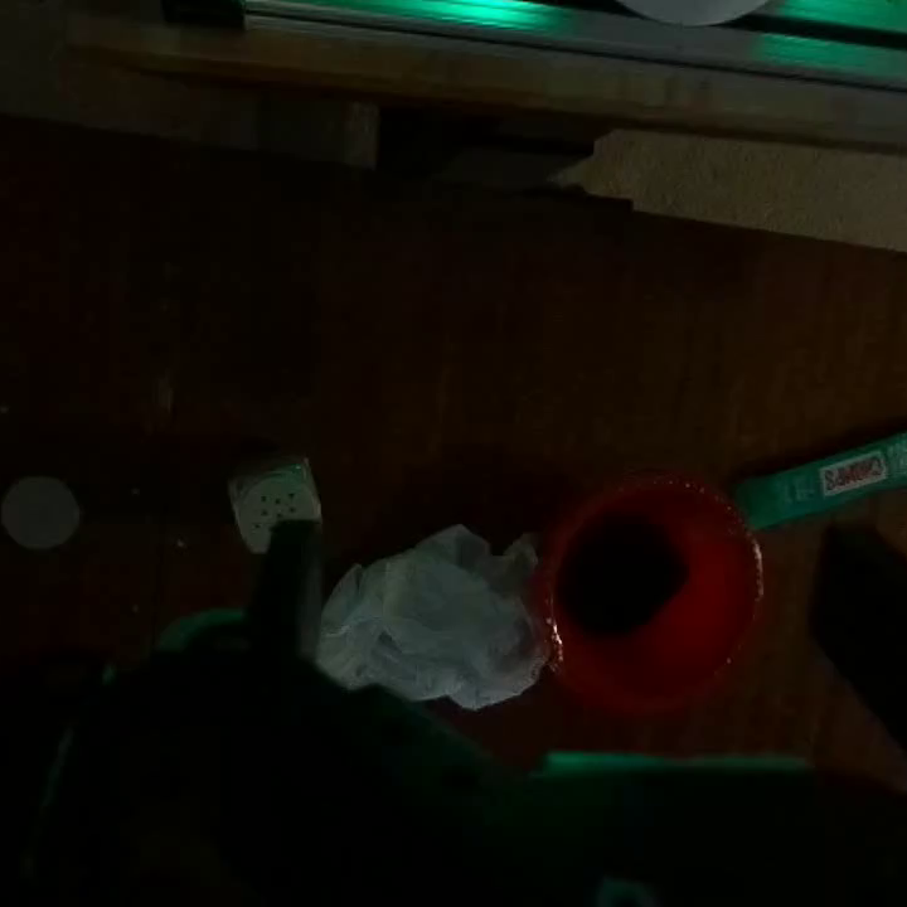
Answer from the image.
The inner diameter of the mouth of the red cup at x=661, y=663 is 134 mm.
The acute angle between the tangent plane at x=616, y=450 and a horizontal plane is 0 degrees.
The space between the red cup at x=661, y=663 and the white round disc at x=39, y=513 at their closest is 269 mm.
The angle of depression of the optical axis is 75 degrees.
